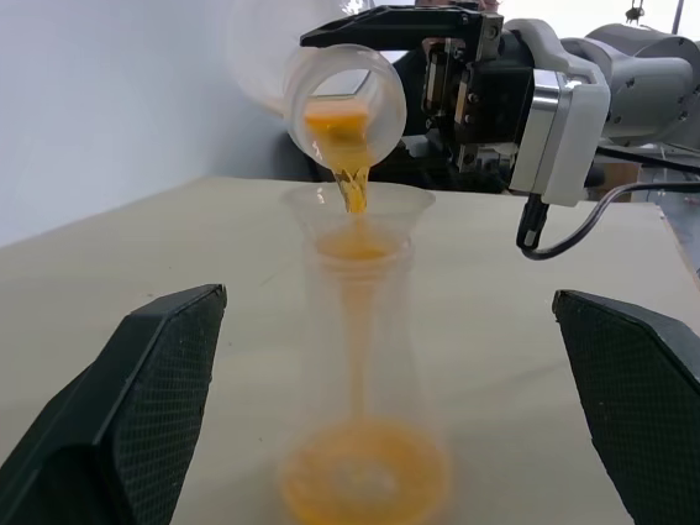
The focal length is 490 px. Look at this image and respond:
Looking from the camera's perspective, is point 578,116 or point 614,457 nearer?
point 614,457

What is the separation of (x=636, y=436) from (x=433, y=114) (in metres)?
0.200

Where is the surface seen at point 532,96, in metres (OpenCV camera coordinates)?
(0.072, -0.065, 0.191)

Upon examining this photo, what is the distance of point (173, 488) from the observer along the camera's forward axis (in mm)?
74

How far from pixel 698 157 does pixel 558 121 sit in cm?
16.1

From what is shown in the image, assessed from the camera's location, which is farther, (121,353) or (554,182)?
(554,182)

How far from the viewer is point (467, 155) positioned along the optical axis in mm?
231

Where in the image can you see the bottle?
[364,395]

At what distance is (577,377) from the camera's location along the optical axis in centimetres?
9.2

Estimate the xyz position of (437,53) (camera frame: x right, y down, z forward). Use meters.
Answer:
(0.042, -0.099, 0.232)

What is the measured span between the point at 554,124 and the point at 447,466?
0.185 metres

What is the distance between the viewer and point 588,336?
0.291ft

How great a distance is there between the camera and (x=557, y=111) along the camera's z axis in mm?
186

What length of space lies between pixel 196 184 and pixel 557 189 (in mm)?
766

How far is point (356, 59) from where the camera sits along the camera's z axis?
20.6 cm

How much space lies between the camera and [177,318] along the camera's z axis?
0.077 m

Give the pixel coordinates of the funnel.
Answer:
(359,209)

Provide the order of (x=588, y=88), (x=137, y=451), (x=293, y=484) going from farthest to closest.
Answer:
(x=293, y=484)
(x=588, y=88)
(x=137, y=451)

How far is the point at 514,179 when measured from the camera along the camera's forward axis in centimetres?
20.4
